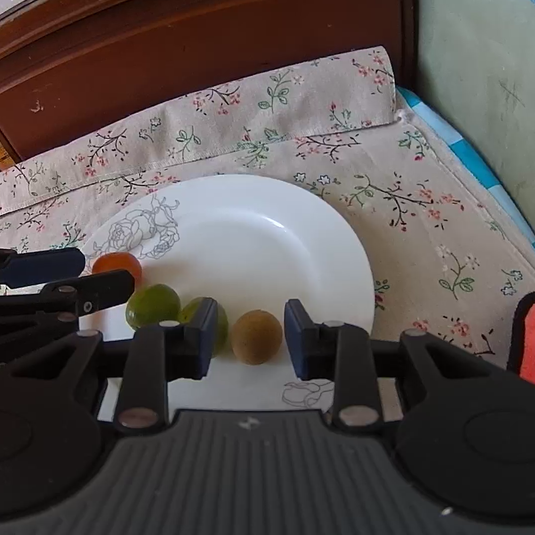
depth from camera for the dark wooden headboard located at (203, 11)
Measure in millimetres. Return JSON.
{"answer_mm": 281}
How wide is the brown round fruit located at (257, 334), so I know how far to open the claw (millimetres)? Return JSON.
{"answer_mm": 28}
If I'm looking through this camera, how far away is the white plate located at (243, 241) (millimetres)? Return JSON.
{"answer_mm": 251}
